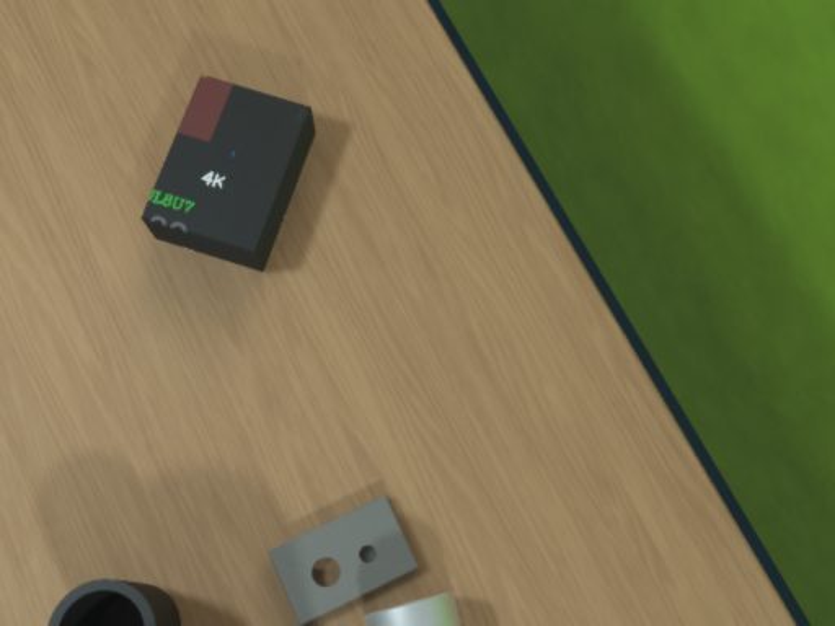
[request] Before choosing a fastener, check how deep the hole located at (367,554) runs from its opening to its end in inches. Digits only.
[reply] 0.2
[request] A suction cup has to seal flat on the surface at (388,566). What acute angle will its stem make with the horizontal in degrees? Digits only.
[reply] 90
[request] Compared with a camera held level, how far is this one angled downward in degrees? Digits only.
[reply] 75
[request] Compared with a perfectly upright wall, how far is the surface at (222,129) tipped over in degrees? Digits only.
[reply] 90
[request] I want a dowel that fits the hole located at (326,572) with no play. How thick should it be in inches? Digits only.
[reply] 0.5
